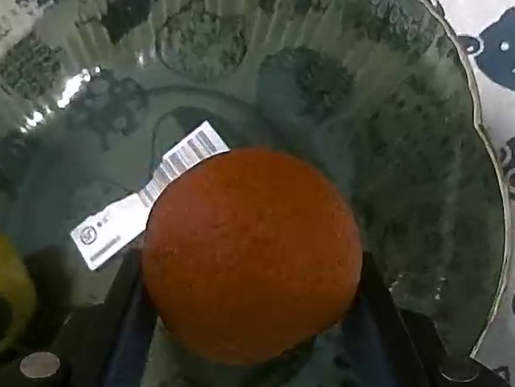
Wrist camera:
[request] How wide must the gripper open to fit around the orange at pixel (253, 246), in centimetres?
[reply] Around 4.2 centimetres, I'd say.
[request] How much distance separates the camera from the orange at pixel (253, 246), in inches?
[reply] 3.6 inches.
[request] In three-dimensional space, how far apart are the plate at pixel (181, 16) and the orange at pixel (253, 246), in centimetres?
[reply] Looks like 16.0 centimetres.
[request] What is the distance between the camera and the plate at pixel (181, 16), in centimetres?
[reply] It's about 23.3 centimetres away.
